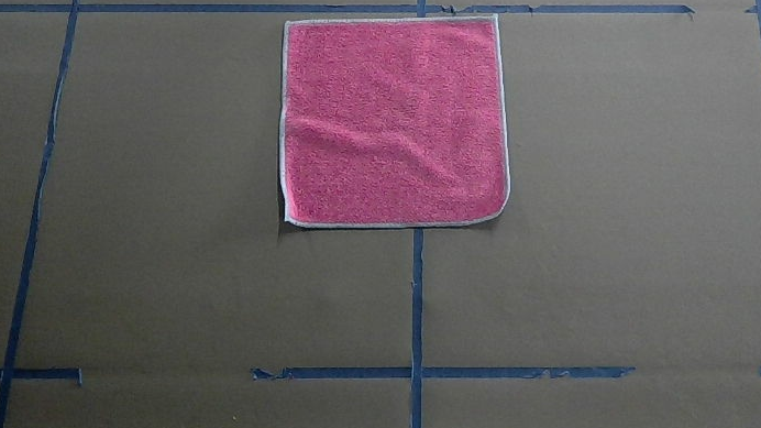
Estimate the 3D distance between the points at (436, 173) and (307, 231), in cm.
14.8
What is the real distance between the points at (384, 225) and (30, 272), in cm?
36.5
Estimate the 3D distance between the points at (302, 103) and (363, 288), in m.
0.213
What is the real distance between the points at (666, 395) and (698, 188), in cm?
21.5
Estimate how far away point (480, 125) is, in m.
0.844
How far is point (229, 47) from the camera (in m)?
0.881
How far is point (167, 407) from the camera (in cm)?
73.9
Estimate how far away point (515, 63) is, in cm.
87.5
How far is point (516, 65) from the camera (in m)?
0.874
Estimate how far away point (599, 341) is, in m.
0.767
